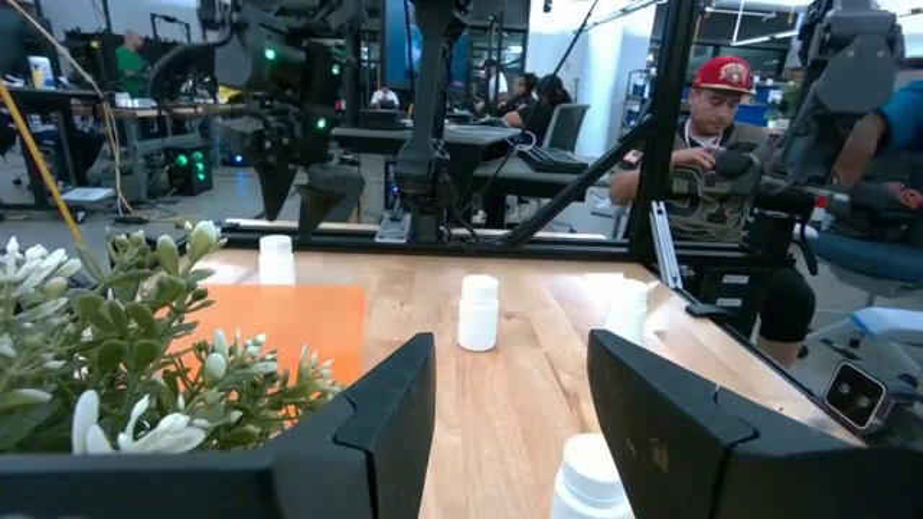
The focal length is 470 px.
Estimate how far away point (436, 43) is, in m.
0.654
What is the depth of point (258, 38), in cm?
42.0
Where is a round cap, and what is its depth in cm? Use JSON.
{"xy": [731, 78], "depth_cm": 129.4}
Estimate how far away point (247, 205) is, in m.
3.728
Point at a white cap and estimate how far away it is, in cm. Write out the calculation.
Pixel: (479, 286)
Edge pixels: (462, 288), (498, 288)
Span in pixels = 498 − 462 = 36 px
Actual span ≈ 3.6 cm
Distance from the camera = focal length × actual span / span in pixels = 470 × 3.6 / 36 = 47.0 cm
